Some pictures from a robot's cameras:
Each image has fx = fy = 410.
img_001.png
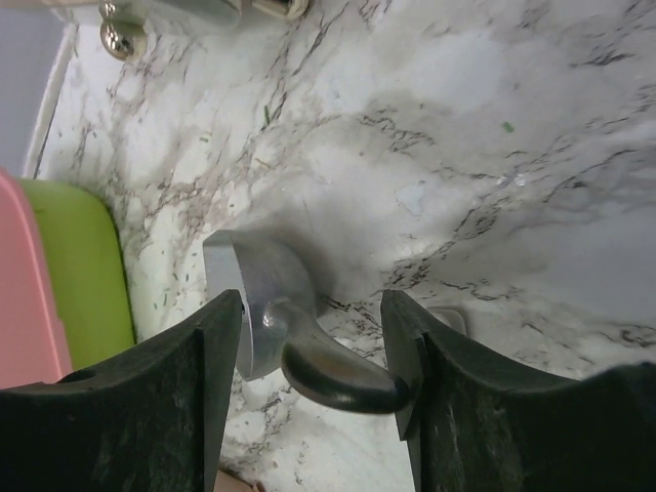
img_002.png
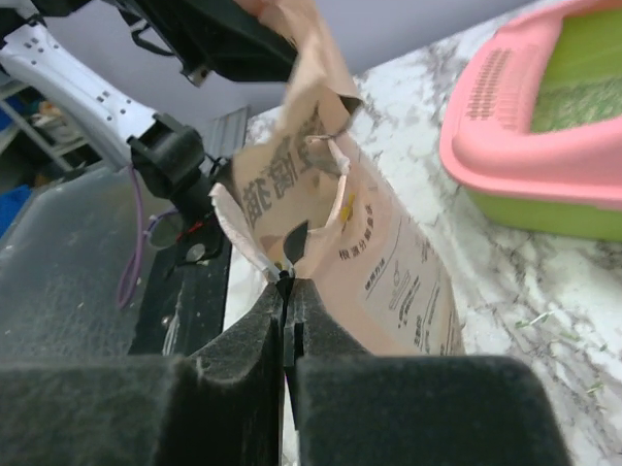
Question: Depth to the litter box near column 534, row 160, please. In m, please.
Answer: The litter box near column 534, row 160 sits about 0.304 m away.

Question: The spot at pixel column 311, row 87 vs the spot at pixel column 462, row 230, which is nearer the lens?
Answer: Looks like the spot at pixel column 311, row 87.

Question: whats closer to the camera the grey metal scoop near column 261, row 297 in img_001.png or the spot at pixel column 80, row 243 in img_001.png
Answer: Closer: the grey metal scoop near column 261, row 297 in img_001.png

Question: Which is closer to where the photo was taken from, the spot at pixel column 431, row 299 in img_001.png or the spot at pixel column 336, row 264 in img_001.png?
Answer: The spot at pixel column 431, row 299 in img_001.png is the nearer one.

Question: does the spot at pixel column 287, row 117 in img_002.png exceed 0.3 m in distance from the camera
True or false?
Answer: False.

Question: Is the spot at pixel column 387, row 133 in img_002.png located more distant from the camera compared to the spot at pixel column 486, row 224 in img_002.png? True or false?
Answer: True.

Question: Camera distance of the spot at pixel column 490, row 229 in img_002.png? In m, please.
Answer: I'd say 0.398 m.

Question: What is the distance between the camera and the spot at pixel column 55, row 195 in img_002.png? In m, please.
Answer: Roughly 0.896 m from the viewpoint.

